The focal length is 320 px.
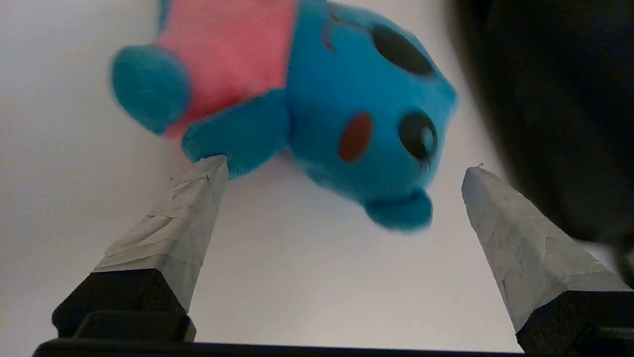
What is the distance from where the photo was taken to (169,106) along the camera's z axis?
0.130 metres

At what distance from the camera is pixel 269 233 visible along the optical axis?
19.7cm

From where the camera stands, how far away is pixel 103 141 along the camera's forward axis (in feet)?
0.594

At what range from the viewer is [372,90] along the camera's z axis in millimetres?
133

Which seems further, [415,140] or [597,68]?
[597,68]

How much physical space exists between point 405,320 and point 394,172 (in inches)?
4.84

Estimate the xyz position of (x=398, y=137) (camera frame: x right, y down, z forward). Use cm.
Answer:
(3.4, -1.8, 13.2)

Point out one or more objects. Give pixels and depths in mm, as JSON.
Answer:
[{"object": "blue plush toy", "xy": [347, 108], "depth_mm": 136}]

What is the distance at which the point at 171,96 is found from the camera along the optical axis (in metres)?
0.128

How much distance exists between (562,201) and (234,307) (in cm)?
24.5

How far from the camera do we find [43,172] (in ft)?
0.547

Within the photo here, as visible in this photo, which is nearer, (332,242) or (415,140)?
(415,140)

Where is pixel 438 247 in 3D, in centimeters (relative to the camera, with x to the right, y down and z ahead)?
(9.0, 4.8, 23.5)

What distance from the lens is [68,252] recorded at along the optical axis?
0.160 metres

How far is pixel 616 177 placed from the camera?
0.228 meters

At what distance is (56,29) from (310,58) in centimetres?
16.4

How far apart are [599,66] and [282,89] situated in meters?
0.244

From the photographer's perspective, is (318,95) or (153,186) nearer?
(318,95)
